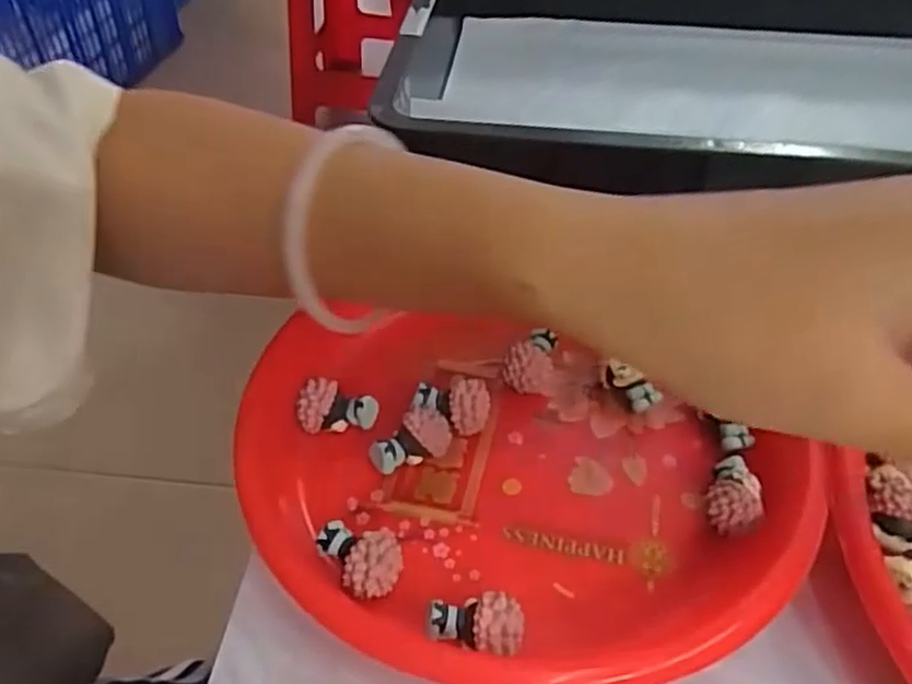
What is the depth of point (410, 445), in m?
0.268
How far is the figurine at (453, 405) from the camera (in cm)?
28.6
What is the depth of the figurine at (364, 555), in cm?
24.5
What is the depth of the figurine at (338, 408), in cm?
28.8
